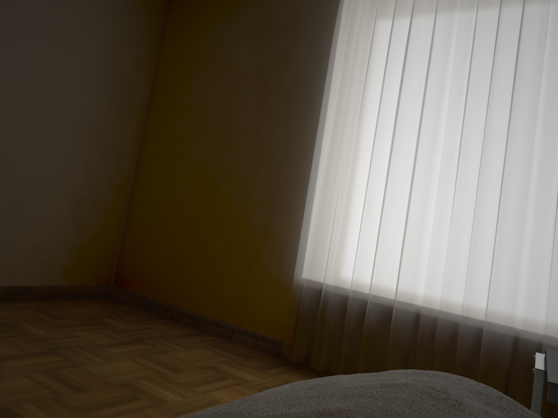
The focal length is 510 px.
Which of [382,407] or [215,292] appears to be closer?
[382,407]

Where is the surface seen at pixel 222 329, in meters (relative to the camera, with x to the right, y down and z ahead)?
(-0.35, 0.75, 3.31)

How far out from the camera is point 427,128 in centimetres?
255

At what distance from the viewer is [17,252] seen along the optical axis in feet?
11.1

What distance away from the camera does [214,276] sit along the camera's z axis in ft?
11.2

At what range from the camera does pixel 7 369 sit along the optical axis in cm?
221

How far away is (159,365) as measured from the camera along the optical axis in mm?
2564

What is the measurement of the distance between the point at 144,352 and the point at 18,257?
1264mm

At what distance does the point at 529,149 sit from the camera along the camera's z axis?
2269 millimetres

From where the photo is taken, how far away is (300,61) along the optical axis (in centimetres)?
319

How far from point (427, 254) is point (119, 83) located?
259 cm

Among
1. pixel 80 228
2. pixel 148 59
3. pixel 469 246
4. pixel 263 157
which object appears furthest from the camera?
pixel 148 59

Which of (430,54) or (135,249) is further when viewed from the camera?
(135,249)

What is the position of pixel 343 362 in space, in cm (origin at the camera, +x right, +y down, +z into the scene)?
(33, 78, 268)

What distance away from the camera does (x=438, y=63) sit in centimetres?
255

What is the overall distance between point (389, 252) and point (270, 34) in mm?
1690

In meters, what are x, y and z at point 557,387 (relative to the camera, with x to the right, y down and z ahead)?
(0.62, 0.40, 1.18)

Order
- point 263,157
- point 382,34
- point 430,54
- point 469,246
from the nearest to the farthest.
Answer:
point 469,246, point 430,54, point 382,34, point 263,157

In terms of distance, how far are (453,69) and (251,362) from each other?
1.88 metres

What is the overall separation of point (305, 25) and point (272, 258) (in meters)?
1.49

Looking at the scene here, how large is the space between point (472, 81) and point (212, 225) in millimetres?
1875

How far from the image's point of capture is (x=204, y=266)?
347cm

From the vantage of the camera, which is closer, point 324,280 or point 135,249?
point 324,280
